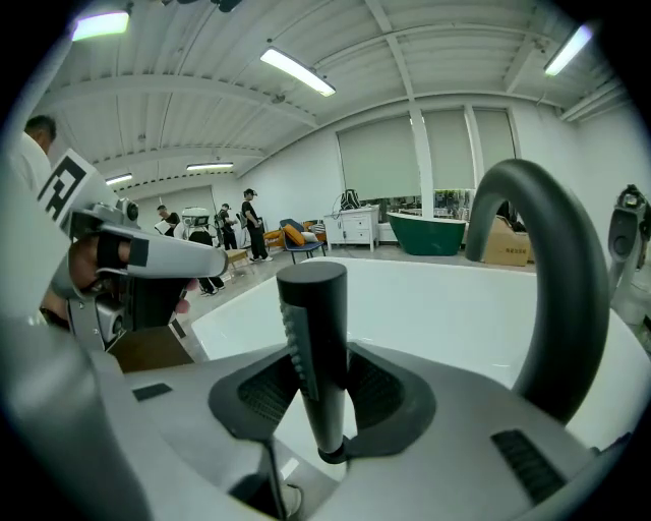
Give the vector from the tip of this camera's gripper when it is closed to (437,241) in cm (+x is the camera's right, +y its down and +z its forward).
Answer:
(161.6, -40.4, 181.4)

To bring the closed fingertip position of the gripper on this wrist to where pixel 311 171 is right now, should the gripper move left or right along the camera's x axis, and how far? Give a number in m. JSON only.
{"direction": "left", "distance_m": 0.333}

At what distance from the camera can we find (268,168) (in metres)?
3.80

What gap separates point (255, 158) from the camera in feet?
11.89

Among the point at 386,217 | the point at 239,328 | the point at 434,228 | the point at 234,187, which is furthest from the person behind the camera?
the point at 234,187

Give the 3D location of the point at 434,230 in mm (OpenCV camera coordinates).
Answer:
(1515, -497, 1859)

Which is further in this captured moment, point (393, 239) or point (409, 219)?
point (393, 239)

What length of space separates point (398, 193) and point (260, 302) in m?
3.04

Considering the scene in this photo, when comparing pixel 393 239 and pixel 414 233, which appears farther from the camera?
pixel 393 239

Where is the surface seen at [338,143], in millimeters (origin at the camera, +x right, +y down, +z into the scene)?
(248, -2550, 2712)

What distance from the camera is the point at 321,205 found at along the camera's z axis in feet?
11.40

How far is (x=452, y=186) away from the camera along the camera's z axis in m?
2.02

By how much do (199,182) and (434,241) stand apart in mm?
5841

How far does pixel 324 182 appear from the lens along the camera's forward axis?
3214 mm

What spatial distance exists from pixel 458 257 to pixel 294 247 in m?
2.36

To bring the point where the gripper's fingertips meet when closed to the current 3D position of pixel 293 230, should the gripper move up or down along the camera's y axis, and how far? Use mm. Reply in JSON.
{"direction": "up", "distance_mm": 519}

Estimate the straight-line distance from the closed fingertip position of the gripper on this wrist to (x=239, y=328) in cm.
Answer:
46.7

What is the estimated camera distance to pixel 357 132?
247.1 cm

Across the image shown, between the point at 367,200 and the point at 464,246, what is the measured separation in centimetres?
202.5

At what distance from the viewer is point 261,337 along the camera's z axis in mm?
437

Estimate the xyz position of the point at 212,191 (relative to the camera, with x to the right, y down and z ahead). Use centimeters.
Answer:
(-349.6, -227.3, 380.0)

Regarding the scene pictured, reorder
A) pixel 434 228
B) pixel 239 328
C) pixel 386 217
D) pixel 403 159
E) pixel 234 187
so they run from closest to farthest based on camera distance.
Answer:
pixel 239 328 < pixel 434 228 < pixel 403 159 < pixel 386 217 < pixel 234 187

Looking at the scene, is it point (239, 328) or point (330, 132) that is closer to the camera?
point (239, 328)

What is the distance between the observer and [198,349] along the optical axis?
3.105ft

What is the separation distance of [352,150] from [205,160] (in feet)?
10.96

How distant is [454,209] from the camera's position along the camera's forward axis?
7.056 feet

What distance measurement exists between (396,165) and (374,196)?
73.5 centimetres
